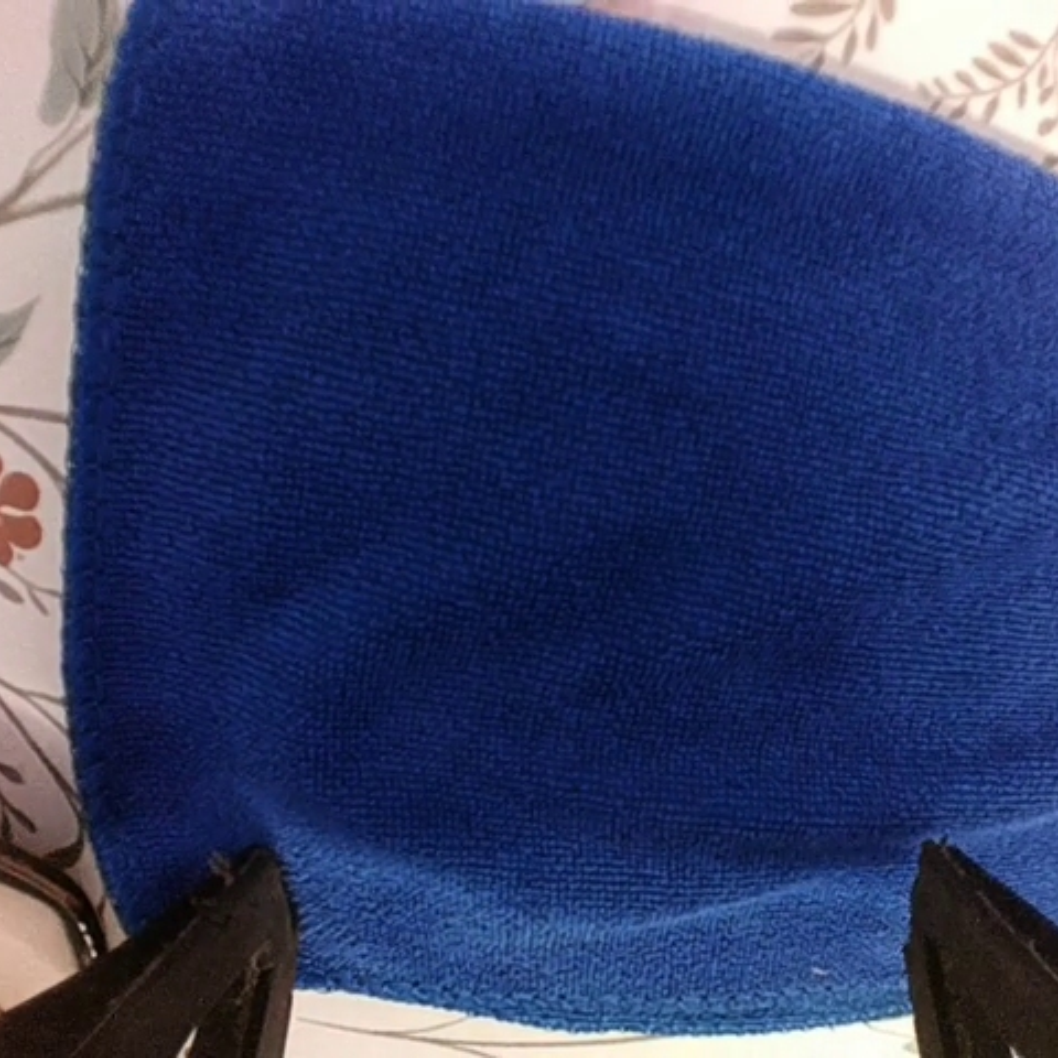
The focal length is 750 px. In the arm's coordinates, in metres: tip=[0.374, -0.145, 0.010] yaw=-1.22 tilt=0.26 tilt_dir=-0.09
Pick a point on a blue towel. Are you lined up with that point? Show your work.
Blue towel: pixel (655, 486)
Where the gripper would land: (598, 893)
Gap right in the image ≈ 0.007 m
Gap up in the image ≈ 0.056 m
Image right, in the arm's axes = (cos(yaw), sin(yaw)) = (cos(-1.22), sin(-1.22)) = (0.344, -0.939)
Image up, in the arm's axes = (-sin(yaw), cos(yaw)) = (0.939, 0.344)
Move = gap right · image right + gap up · image up = 0.007 · (0.344, -0.939) + 0.056 · (0.939, 0.344) = (0.055, 0.013) m
Target = tip + move = (0.374, -0.145) + (0.055, 0.013) = (0.429, -0.132) m
Distance to move = √(0.055² + 0.013²) = 0.057 m
Lined up (within 0.02 m)? 0.057 ≥ 0.02, so no
